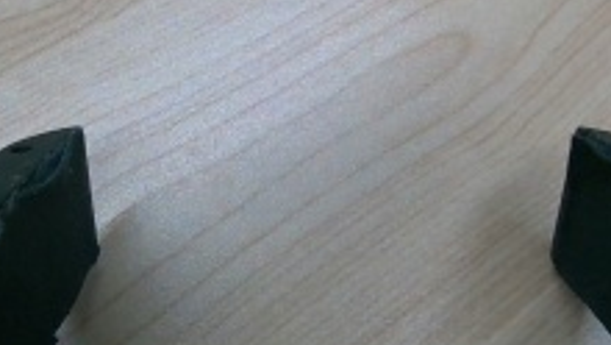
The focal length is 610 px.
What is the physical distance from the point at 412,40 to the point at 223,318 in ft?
0.216

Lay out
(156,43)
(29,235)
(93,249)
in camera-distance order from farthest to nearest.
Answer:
(156,43), (93,249), (29,235)

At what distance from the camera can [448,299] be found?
101 mm

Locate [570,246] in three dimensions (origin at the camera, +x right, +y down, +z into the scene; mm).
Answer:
(41, 11, 95)

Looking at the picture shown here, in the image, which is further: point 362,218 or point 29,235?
point 362,218

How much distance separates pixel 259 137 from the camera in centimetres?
11.2

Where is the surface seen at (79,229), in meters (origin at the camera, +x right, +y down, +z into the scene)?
(-0.033, 0.008, 0.087)

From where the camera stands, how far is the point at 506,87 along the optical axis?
0.390 feet

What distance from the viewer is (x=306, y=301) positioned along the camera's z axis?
0.100 metres

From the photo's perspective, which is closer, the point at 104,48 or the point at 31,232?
the point at 31,232

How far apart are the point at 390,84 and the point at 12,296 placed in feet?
0.254

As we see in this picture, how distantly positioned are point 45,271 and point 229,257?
34 millimetres

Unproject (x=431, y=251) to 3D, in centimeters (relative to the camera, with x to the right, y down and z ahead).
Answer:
(2.2, 1.4, 10.5)

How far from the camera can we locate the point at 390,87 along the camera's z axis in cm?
11.8

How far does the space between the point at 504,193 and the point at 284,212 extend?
4.0 cm

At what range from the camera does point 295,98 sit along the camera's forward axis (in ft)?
0.379

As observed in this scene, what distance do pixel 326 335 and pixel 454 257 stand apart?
0.085 feet

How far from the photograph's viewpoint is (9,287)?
0.066 meters

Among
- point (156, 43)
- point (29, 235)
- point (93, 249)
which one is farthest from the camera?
point (156, 43)

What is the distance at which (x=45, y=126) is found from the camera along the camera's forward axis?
111mm

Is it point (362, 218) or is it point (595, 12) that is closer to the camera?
point (362, 218)

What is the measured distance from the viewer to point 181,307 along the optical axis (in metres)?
0.099

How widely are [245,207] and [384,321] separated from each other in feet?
0.100
